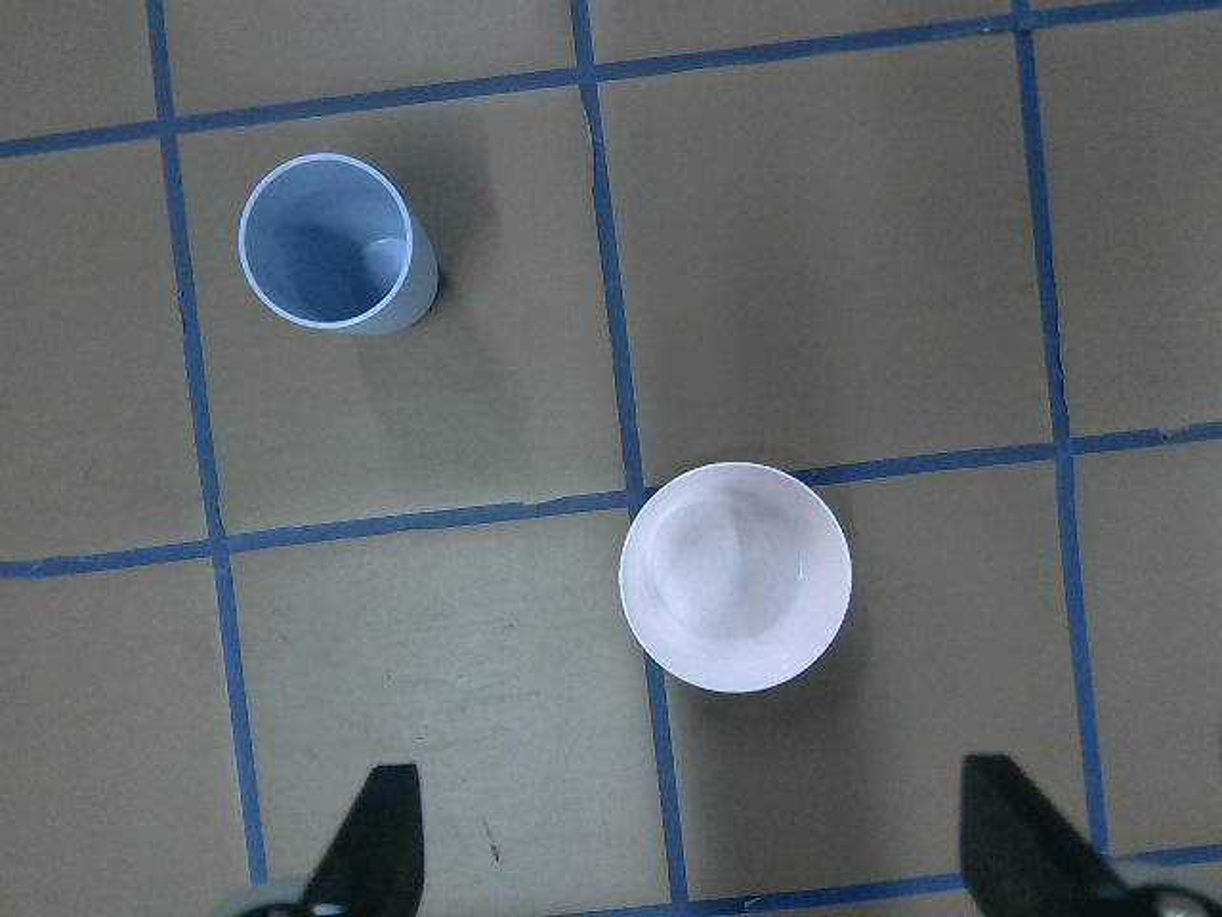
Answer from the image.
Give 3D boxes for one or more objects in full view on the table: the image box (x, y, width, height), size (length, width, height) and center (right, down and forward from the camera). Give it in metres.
1. blue cup: [239, 153, 198, 181], [0.078, 0.077, 0.099], [-0.131, -0.102, 0.459] m
2. white plate: [619, 462, 233, 231], [0.118, 0.118, 0.039], [0.066, 0.063, 0.487] m

